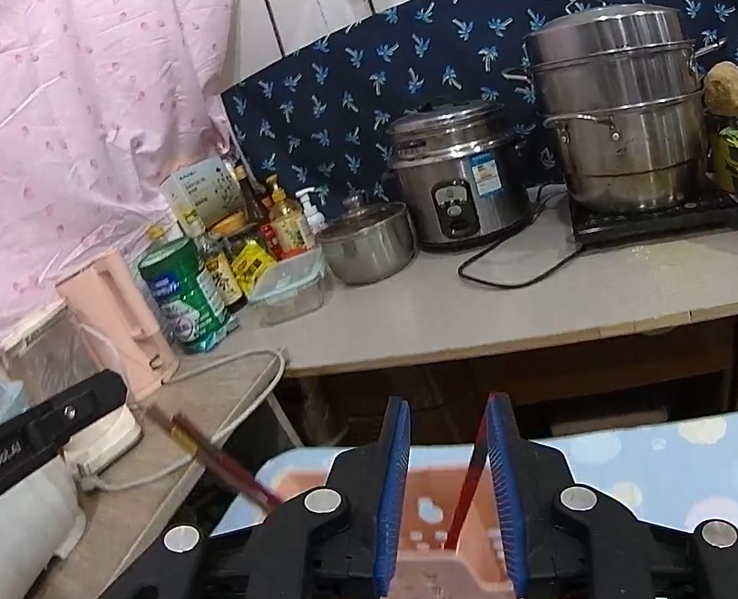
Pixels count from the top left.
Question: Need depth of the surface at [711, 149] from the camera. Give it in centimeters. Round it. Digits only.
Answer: 64

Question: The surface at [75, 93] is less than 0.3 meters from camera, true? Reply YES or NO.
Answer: NO

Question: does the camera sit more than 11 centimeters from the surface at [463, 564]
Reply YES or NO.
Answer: YES

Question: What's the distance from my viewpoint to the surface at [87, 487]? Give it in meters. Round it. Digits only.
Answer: 0.49

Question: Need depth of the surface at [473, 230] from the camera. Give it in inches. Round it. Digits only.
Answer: 32

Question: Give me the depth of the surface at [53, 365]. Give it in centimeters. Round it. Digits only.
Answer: 65

